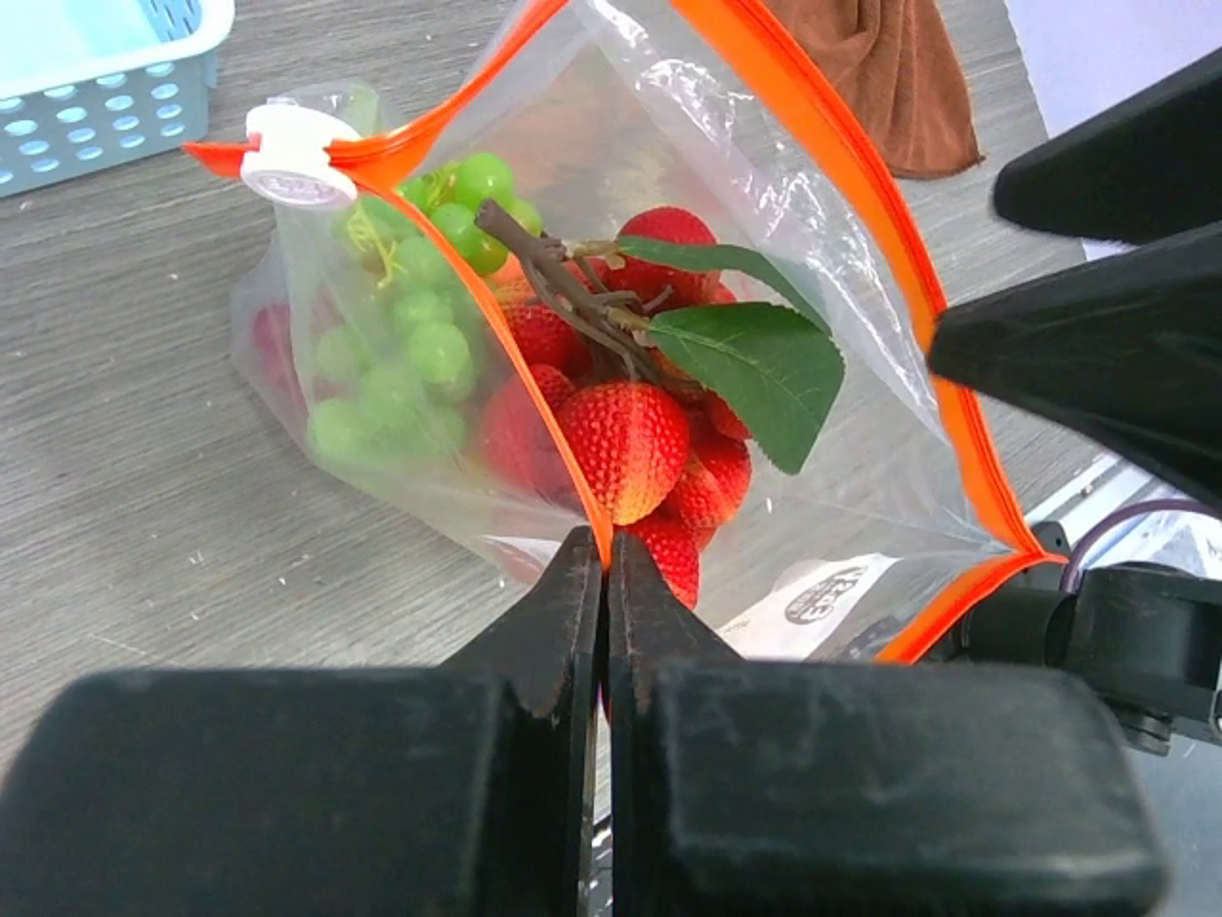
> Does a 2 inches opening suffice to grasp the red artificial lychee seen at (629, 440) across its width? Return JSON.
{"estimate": true}
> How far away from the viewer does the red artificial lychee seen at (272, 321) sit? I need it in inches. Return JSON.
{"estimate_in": 12.3}
